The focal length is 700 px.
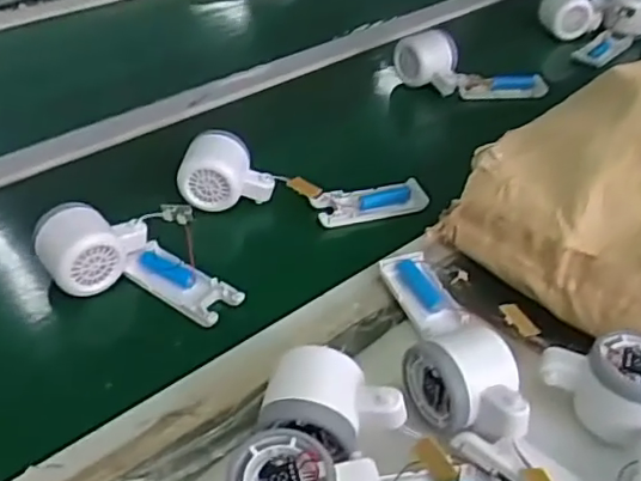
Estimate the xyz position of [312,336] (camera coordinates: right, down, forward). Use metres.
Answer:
(-0.006, 0.071, 0.515)

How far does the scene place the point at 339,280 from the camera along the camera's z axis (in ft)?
1.844

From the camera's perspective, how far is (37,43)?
2.820ft

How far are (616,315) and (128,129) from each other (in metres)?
0.505

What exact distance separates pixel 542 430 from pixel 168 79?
0.638m

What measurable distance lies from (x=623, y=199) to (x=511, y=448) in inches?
8.70

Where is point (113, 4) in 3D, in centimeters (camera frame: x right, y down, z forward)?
(-29.6, -33.7, 98.5)

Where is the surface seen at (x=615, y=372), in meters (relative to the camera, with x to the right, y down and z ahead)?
(0.182, 0.082, 0.435)

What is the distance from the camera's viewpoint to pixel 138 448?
0.437 m

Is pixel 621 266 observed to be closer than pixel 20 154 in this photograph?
Yes

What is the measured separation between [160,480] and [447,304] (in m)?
0.243

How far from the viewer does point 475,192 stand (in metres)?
0.556

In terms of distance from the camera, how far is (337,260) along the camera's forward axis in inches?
23.02

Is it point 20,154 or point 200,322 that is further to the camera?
point 20,154

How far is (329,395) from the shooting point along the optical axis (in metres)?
0.407

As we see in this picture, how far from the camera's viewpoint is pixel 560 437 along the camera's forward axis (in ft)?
1.536

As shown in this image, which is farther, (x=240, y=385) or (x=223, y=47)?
(x=223, y=47)

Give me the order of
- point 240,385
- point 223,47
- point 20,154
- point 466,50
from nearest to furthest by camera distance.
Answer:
point 240,385 < point 20,154 < point 223,47 < point 466,50

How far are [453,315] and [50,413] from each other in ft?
1.103

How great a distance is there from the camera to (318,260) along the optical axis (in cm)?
58.6

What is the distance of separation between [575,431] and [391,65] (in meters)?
0.503

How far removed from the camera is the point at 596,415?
449mm

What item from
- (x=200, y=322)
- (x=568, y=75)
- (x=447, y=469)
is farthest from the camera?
(x=568, y=75)
